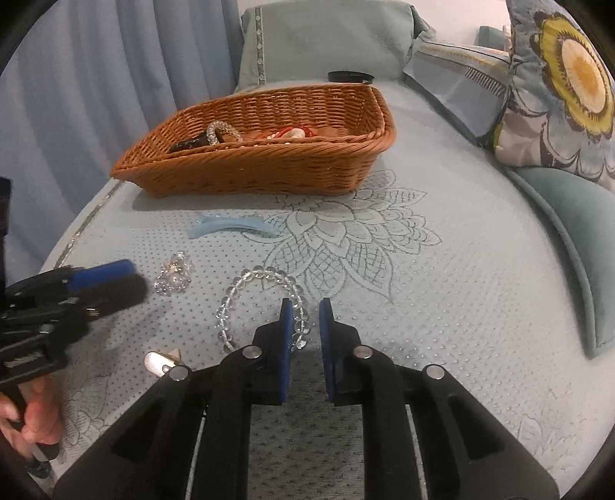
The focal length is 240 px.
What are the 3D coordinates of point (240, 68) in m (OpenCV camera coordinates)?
(-0.310, -0.844, 0.833)

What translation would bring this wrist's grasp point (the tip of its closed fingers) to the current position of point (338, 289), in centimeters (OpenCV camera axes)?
(1.8, -1.3, 1.1)

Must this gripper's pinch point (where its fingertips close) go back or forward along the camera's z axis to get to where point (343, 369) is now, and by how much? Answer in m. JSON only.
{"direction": "back", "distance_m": 0.056}

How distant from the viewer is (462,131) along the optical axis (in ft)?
1.134

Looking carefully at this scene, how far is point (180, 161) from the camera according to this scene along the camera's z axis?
0.156m

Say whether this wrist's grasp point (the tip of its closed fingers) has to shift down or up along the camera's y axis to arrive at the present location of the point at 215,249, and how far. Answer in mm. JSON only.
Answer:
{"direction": "up", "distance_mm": 37}

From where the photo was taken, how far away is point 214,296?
0.470ft

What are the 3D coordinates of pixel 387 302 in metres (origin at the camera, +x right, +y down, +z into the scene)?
(0.047, 0.031, 0.131)

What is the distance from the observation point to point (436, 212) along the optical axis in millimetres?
180

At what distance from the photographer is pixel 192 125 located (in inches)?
11.72

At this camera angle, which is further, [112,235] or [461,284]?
[112,235]

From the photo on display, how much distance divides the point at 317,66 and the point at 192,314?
1.063 meters

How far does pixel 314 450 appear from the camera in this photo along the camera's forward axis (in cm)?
8.2

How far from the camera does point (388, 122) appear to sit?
149 mm

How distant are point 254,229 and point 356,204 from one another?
8.4cm

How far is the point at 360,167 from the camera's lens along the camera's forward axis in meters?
0.164

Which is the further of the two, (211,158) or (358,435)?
(211,158)

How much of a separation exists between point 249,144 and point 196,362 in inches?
5.62

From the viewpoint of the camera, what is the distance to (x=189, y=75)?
603mm

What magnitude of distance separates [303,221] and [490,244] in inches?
6.34

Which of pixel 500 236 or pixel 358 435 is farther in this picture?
pixel 500 236

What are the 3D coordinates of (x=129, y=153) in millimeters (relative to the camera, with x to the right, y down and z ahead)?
(-212, -116, 208)

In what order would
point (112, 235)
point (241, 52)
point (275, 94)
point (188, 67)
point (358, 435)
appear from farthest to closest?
1. point (241, 52)
2. point (188, 67)
3. point (275, 94)
4. point (112, 235)
5. point (358, 435)

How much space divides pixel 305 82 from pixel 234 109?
643 millimetres

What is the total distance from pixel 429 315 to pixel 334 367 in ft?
0.259

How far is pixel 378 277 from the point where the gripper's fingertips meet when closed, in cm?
4.9

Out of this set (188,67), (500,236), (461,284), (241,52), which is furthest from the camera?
(241,52)
